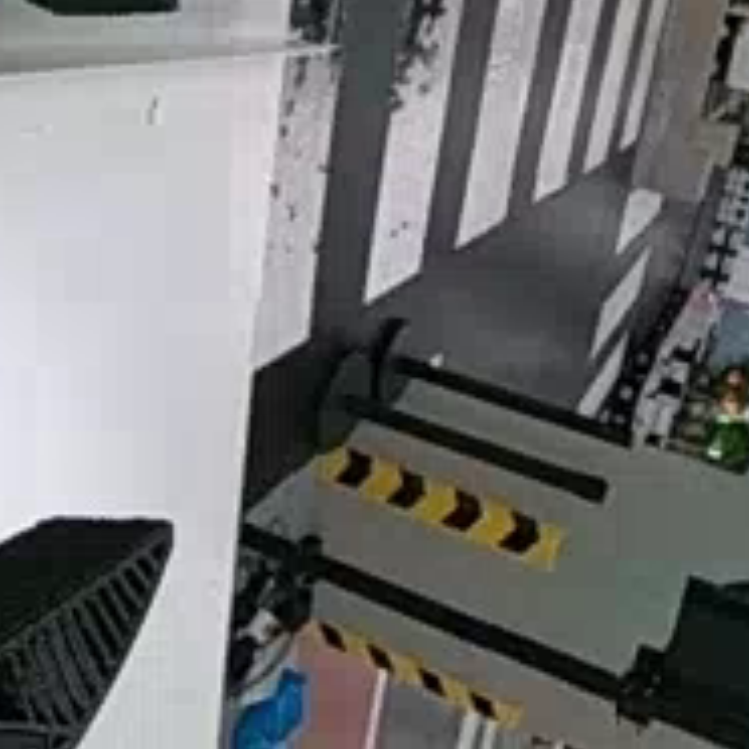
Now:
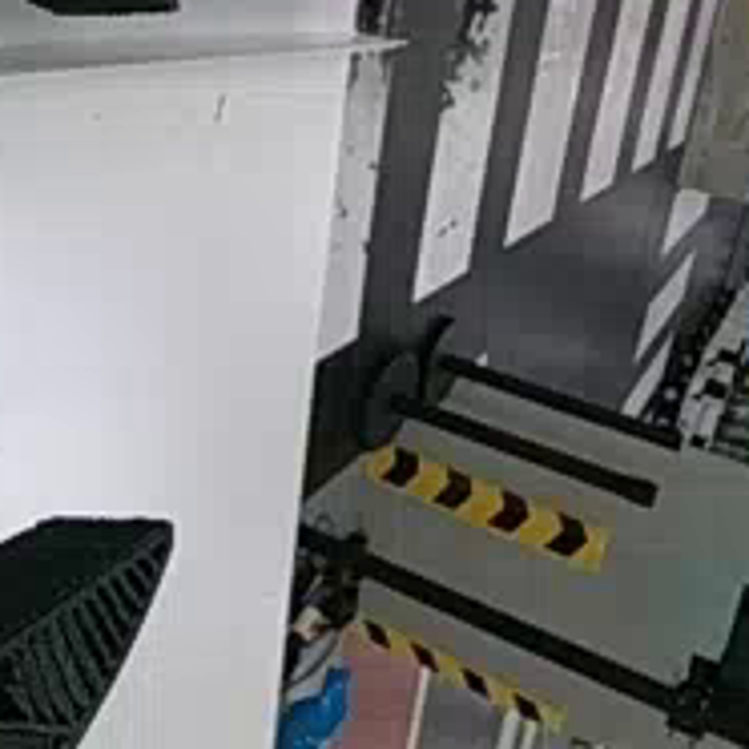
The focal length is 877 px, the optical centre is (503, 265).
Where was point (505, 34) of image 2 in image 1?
[453, 37]
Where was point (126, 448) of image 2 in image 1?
[63, 443]
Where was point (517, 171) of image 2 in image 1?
[468, 172]
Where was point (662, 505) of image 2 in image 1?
[613, 501]
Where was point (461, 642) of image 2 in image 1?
[416, 641]
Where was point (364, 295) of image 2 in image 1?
[314, 297]
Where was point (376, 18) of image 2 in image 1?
[322, 21]
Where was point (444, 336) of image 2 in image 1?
[398, 337]
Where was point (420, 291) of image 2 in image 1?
[372, 293]
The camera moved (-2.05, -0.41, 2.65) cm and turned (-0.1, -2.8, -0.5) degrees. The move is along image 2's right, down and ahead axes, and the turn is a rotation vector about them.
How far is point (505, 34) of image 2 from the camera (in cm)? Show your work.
Match in image 1: (453, 37)
Lens distortion: small
Without the rotation = (453, 37) rotated by (0.1, 2.8, 0.5) degrees = (498, 35)
Disparity in x = 498 - 505 = -7 px, too small to triangulate
Depth: about 282.5 cm
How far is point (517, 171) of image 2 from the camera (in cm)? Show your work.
Match in image 1: (468, 172)
Lens distortion: small
Without the rotation = (468, 172) rotated by (0.1, 2.8, 0.5) degrees = (512, 170)
Disparity in x = 512 - 517 = -5 px, too small to triangulate
Depth: about 331.7 cm
